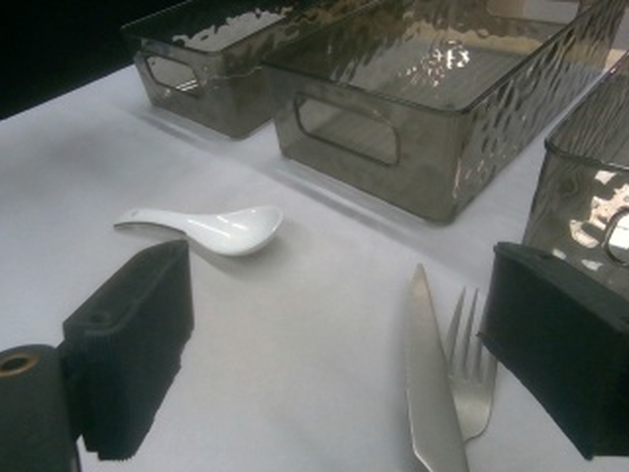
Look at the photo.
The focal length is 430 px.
- Verify: point (451, 191) has smaller depth from the camera than point (559, 215). Yes or no?
- no
- How far do you reckon point (309, 87) is from point (580, 382)? A rough figure will do.
- about 23cm
- Find the depth of the fork. A rough figure will do.
- about 19cm
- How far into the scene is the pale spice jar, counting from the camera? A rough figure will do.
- The camera can't see the pale spice jar from here.
- How far from the knife at (429, 384) is point (466, 288)? A rough figure will do.
- about 6cm
